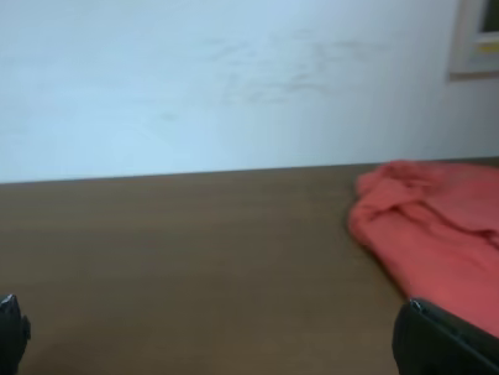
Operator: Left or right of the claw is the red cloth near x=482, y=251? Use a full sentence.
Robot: To center on the red cloth near x=482, y=251, the arm must translate right.
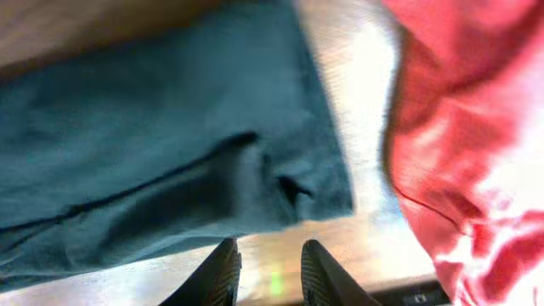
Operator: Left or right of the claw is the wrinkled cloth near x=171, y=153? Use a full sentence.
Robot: To center on the wrinkled cloth near x=171, y=153, the arm must translate left.
